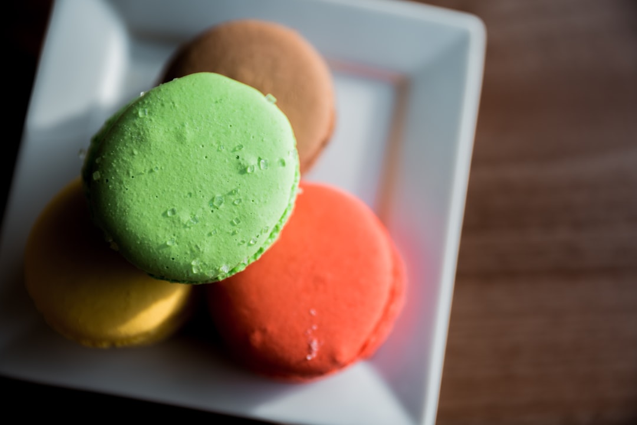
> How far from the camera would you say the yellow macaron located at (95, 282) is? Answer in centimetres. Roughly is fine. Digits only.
17
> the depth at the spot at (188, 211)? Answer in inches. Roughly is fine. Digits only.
6
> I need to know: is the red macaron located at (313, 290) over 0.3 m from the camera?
nope
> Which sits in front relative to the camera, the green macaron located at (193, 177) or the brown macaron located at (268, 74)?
green macaron
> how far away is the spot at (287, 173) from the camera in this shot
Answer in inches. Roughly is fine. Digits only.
6
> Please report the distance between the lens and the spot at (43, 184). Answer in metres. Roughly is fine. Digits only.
0.19
